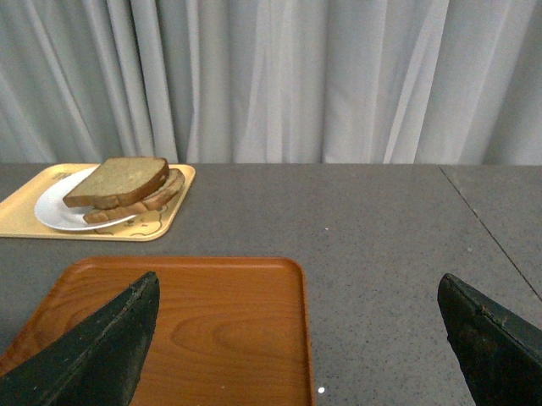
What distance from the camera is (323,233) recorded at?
50.6cm

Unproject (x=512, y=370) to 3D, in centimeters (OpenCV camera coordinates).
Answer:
(5.2, 3.5, 7.2)

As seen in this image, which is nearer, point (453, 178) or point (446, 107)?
point (446, 107)

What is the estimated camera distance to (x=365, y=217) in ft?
1.756

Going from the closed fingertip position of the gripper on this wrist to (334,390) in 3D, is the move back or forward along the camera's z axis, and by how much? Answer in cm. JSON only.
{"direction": "forward", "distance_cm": 21.1}

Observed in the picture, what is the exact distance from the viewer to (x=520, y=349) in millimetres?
70

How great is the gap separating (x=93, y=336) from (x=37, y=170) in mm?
774

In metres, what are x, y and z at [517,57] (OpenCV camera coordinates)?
(0.428, -0.259, 0.580)

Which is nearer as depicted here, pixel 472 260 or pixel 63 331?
pixel 63 331

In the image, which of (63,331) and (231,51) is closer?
(63,331)

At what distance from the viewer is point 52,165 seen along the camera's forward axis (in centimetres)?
71.8

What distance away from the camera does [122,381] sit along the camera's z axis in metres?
0.080

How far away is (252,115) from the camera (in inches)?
24.61

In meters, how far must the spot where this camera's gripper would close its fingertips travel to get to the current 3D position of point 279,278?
0.333

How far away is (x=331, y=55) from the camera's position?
56.6 centimetres

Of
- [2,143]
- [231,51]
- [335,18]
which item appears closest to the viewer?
[335,18]

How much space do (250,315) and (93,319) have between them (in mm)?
319

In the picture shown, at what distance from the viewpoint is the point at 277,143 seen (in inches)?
26.22

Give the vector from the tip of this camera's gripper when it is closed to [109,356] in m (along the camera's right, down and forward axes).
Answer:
(-0.043, 0.011, -0.027)

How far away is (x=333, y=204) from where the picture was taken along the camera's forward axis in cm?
56.9

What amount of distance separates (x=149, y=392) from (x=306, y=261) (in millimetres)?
237

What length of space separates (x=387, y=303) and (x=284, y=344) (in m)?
0.135

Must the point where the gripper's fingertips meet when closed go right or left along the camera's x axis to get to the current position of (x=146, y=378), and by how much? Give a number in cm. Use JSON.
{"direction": "left", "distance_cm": 12.8}

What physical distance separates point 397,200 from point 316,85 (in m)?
0.253

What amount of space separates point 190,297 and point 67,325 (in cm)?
13.6

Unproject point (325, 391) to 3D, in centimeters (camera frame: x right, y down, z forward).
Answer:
(5.0, 17.1, 31.0)

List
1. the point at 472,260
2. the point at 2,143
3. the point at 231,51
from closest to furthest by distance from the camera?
the point at 472,260, the point at 231,51, the point at 2,143
